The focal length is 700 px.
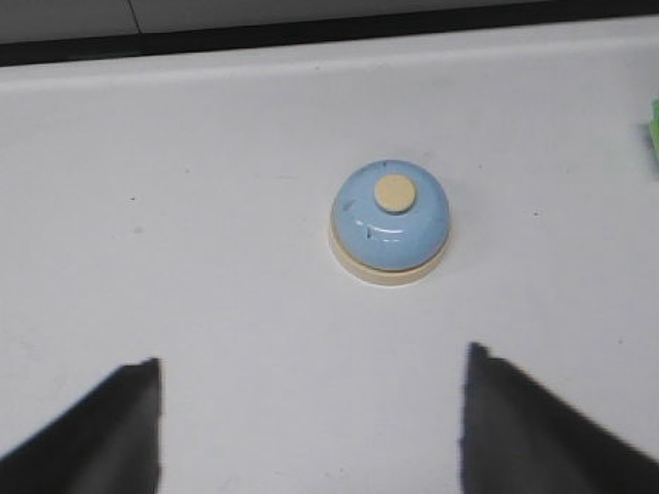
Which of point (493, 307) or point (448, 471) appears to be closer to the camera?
point (448, 471)

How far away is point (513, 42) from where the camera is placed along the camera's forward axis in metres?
0.428

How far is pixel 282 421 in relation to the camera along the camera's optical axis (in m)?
0.336

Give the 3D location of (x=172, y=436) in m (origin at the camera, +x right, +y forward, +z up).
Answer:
(-0.075, 0.333, -0.090)

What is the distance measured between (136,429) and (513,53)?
1.247ft

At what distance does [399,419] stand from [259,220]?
0.128m

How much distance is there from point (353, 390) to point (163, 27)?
24.5cm

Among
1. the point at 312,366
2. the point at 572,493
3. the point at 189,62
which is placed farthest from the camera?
the point at 189,62

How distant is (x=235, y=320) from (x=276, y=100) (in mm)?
138

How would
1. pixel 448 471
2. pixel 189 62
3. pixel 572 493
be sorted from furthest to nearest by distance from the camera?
1. pixel 189 62
2. pixel 448 471
3. pixel 572 493

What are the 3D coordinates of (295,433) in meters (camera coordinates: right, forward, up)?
(-0.016, 0.333, -0.089)

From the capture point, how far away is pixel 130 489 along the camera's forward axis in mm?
97

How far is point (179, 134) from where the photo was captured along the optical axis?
40.4 centimetres

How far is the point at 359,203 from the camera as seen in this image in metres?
0.345

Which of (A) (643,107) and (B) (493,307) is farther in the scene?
(A) (643,107)

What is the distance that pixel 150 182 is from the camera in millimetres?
391

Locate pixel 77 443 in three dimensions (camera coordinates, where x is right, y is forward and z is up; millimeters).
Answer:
(-32, 88, -25)

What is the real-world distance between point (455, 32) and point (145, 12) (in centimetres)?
18.6

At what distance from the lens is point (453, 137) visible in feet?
1.319

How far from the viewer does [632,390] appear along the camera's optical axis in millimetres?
339

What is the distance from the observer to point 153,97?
41.5 cm

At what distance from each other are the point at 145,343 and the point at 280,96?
165 millimetres

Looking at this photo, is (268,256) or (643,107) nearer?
(268,256)
